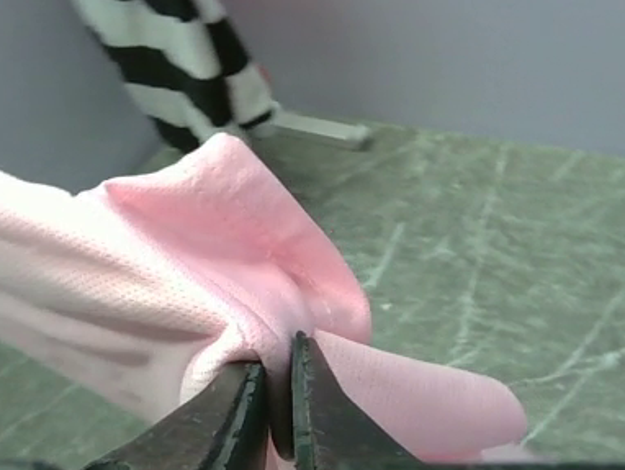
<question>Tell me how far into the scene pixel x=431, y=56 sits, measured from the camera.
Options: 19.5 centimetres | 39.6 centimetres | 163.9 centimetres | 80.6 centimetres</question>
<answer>80.6 centimetres</answer>
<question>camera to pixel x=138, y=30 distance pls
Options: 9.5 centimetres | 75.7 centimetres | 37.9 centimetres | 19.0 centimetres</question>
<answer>75.7 centimetres</answer>
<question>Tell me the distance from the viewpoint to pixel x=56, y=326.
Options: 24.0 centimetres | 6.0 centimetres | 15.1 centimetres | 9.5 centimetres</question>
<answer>15.1 centimetres</answer>
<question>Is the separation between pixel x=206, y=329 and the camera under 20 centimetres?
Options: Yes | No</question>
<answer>Yes</answer>
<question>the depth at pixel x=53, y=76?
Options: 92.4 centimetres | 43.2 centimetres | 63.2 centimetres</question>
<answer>92.4 centimetres</answer>
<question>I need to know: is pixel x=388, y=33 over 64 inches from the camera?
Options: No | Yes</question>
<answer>No</answer>
